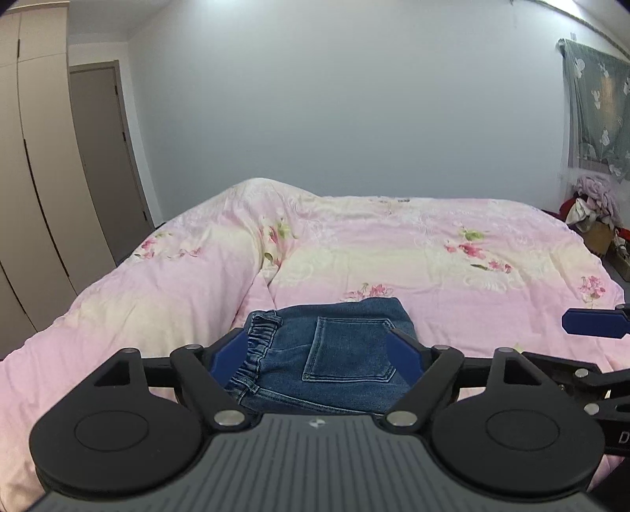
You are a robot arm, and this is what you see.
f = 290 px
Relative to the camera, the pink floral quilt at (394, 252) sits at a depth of 0.73 m.
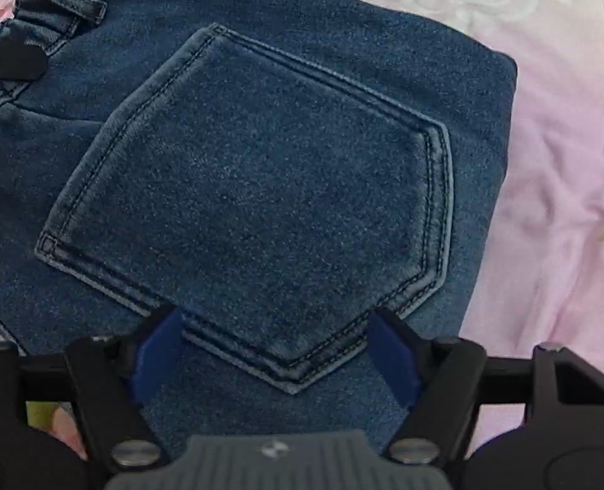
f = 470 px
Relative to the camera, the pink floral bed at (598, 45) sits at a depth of 0.27 m.
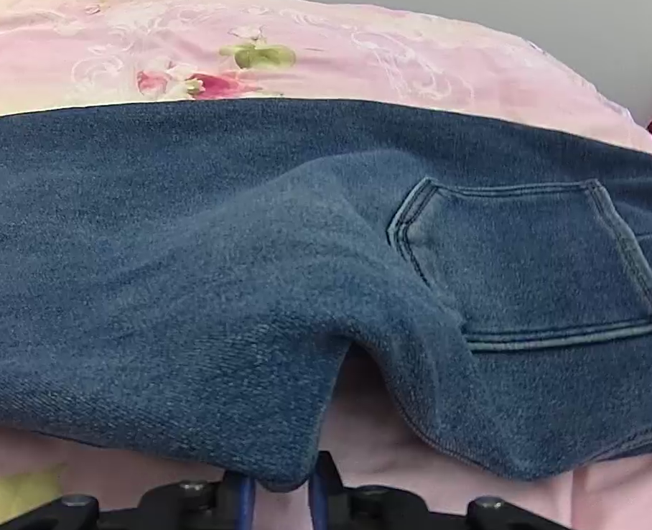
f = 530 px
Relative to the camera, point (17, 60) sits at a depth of 0.45 m.
